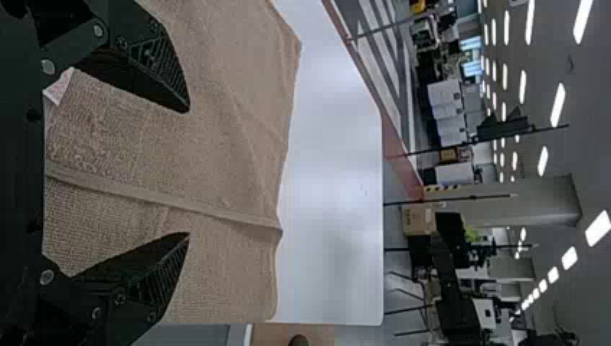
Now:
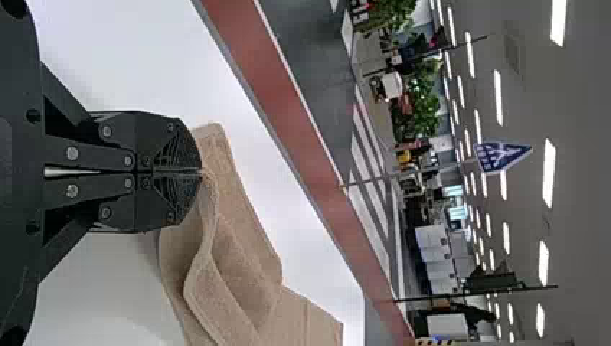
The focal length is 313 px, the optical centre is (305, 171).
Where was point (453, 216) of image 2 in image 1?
[467, 73]
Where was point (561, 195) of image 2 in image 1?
[596, 25]
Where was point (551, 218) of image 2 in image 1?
[576, 57]
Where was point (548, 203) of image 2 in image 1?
[577, 40]
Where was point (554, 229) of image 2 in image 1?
[577, 68]
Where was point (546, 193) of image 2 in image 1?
[578, 28]
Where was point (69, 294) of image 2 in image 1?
out of view
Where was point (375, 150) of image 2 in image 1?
[386, 2]
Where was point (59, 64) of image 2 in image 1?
out of view
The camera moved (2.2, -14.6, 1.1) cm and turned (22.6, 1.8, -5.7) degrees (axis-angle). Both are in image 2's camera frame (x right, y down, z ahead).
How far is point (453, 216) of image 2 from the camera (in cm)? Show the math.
In image 1: (467, 73)
Lens distortion: small
Without the rotation = (467, 73) rotated by (-22.6, -1.8, 5.7) degrees = (452, 215)
Disparity in x = 452 - 453 = -1 px, too small to triangulate
Depth by eye ~ 831.0 cm
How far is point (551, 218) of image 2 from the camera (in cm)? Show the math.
In image 1: (576, 57)
Lens distortion: small
Without the rotation = (576, 57) rotated by (-22.6, -1.8, 5.7) degrees = (551, 211)
Disparity in y = 211 - 218 = -7 px, too small to triangulate
Depth by eye ~ 485.4 cm
